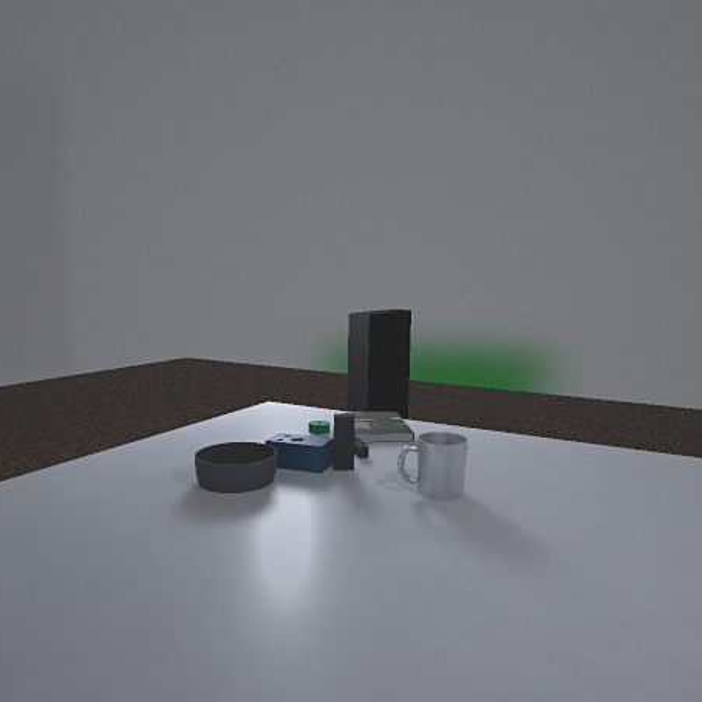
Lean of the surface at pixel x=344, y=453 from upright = 0°
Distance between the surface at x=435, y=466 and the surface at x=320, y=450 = 8.3 inches
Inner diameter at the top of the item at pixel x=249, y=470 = 4.8 inches
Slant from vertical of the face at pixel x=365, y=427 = 88°
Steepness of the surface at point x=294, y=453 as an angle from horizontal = 90°
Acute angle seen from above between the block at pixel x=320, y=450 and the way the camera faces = 70°
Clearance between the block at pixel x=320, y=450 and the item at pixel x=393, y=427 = 5.3 inches
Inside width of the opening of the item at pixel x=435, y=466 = 2.9 inches
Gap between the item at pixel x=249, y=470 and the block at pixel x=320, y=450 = 0.6 inches
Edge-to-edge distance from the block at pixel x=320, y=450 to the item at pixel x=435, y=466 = 5.9 inches
